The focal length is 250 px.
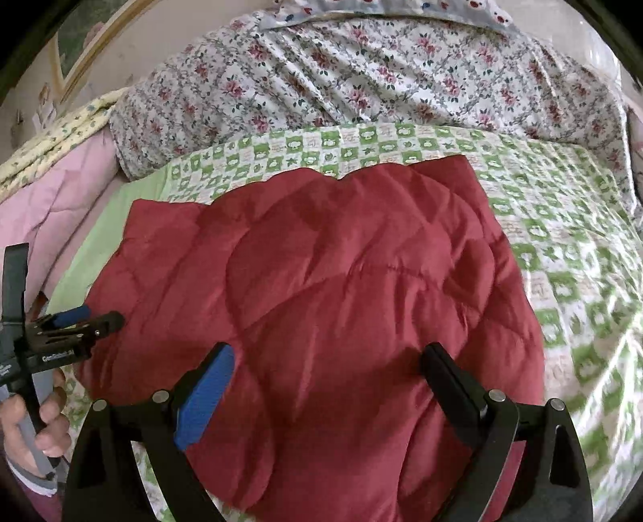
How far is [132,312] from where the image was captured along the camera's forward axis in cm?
17.5

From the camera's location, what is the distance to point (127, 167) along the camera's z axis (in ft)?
1.942

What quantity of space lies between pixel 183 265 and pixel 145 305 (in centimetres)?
5.2

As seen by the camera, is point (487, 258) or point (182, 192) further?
point (182, 192)

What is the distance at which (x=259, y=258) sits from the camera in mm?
169

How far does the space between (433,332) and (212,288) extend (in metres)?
0.145

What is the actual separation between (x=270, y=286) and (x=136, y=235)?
0.783ft

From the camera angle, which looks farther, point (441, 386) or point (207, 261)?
point (207, 261)

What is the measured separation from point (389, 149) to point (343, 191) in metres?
0.323

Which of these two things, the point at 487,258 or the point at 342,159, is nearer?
the point at 487,258

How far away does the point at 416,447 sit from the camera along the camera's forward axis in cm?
8.7

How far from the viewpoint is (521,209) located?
0.869 feet

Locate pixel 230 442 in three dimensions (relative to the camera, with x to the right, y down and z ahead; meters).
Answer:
(-0.048, 0.085, 0.098)

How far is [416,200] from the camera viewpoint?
0.168 meters

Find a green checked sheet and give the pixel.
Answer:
(563,241)

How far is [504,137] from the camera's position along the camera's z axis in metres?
0.378

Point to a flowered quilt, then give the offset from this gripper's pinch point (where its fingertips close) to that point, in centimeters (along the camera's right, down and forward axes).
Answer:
(362, 76), offset (7.3, -44.4, 25.2)

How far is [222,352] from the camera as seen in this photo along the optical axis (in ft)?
0.326

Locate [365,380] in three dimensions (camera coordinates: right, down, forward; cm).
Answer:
(1.8, 4.8, 10.5)
